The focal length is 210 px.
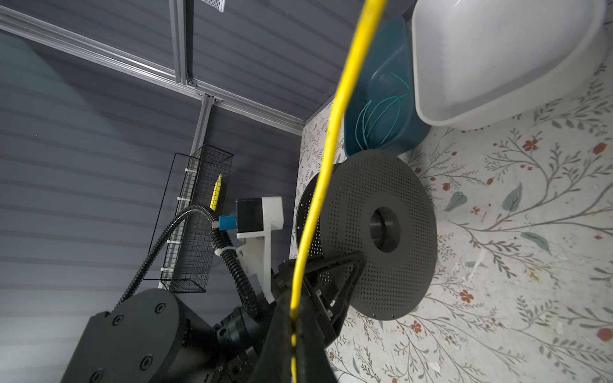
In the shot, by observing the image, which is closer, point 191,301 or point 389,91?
point 389,91

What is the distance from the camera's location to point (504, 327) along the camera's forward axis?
0.763 feet

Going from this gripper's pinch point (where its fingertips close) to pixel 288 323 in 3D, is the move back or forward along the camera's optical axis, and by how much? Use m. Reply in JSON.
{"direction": "back", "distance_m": 0.018}

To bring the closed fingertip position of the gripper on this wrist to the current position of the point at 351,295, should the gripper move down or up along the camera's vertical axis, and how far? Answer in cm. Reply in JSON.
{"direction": "down", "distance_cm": 5.0}

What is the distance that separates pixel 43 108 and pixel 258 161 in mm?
611

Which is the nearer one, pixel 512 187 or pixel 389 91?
pixel 512 187

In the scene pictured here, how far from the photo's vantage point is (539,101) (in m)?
0.23

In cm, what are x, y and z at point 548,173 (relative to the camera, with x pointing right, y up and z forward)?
(26.6, 1.3, 22.5)

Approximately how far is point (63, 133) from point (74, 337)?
1.672 ft

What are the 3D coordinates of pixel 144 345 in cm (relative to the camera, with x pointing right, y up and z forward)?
(-8.6, -8.5, 12.3)

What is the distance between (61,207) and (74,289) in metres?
0.20

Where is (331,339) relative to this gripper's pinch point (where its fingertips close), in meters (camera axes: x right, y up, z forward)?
(0.033, -0.074, 0.093)

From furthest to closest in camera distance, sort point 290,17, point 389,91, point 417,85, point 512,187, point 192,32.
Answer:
point 192,32, point 290,17, point 389,91, point 417,85, point 512,187

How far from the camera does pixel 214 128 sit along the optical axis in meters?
0.78

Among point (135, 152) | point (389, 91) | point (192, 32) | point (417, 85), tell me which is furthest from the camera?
point (135, 152)

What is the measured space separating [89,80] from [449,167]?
94.5 cm

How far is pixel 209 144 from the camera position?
76.2cm

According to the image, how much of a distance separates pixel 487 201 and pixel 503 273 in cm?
7.9

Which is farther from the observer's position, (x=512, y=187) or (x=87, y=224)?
(x=87, y=224)

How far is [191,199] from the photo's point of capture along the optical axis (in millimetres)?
689

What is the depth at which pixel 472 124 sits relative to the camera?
27.8 cm

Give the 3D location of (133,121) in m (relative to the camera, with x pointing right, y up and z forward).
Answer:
(-0.508, 0.194, 0.675)

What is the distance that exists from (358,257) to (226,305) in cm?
63.4

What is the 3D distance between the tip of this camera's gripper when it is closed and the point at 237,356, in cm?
12.1

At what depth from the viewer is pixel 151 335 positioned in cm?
12.6

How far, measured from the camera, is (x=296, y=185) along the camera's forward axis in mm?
881

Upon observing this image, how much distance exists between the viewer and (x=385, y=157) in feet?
0.90
